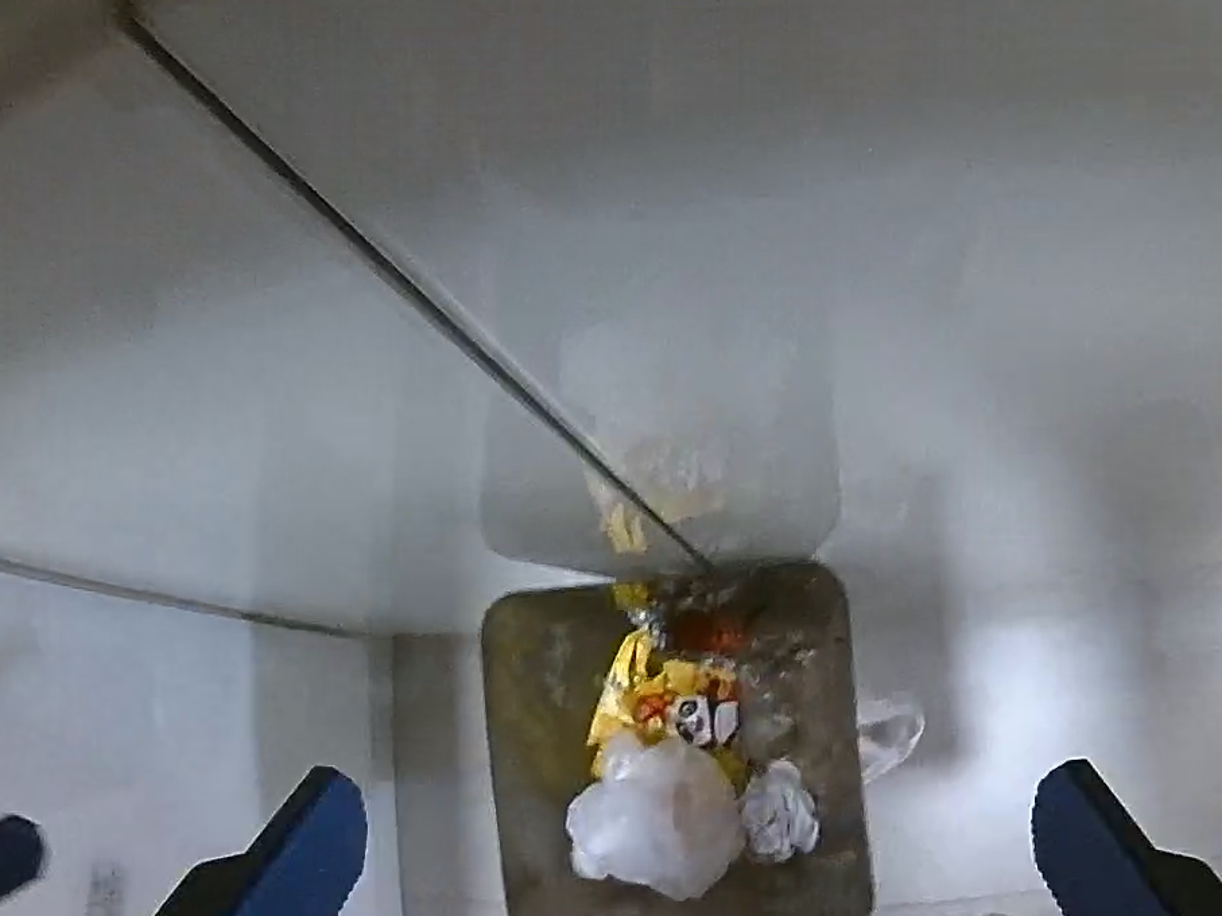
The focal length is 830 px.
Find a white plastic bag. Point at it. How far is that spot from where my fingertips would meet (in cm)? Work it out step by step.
Where the fingertips would meet: pixel (697, 773), depth ≈ 12.9 cm
White plastic bag: pixel (660, 818), depth ≈ 46.8 cm
Ahead = object depth - fingertip depth = 46.8 - 12.9 = 33.9 cm
Right of the fingertips ≈ -1.9 cm
Down from the fingertips ≈ 12.4 cm
Straight-line distance = √(ahead² + right² + down²) = √(33.9² + (-1.9)² + 12.4²) = 36.1 cm
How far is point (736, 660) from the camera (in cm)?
49.2
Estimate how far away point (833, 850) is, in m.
0.397
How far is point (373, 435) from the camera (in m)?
0.214
